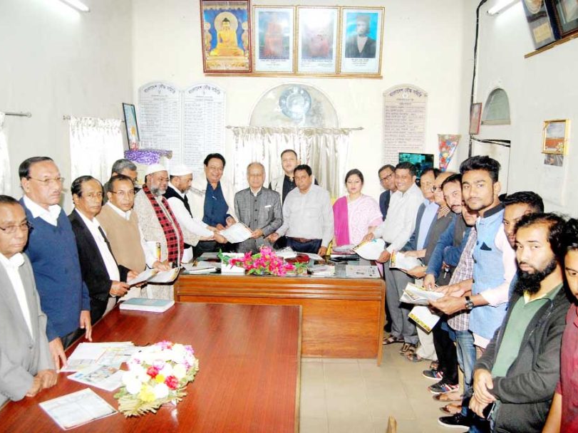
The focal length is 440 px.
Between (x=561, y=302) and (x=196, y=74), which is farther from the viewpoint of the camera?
(x=196, y=74)

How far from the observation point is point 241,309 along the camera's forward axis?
3.13 metres

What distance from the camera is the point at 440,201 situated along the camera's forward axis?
3.70 meters

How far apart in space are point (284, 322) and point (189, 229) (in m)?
2.04

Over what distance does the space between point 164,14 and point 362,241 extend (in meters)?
4.53

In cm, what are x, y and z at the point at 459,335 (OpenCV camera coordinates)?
(118, 83, 301)

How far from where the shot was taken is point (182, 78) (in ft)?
21.5

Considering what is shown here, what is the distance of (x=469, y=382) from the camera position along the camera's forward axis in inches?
114

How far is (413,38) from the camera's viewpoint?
20.8 feet

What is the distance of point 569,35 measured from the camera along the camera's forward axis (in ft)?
11.3

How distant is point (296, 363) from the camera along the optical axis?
236 cm

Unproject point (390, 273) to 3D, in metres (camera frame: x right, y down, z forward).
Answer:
(1.04, 0.58, 4.42)

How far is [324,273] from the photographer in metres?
3.87

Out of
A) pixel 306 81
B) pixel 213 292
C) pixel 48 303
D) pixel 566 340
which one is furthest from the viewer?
pixel 306 81

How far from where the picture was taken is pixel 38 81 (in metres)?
4.14

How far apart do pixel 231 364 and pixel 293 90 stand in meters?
5.00

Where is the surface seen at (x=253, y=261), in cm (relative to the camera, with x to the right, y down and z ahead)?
(-32, 40, 391)

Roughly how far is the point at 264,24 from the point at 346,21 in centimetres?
118

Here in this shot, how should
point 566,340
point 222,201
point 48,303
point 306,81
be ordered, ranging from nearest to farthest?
point 566,340, point 48,303, point 222,201, point 306,81

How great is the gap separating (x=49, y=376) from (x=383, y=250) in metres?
3.01

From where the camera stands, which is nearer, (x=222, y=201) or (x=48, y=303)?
(x=48, y=303)

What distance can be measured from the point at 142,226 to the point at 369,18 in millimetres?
4458

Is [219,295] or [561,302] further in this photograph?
[219,295]
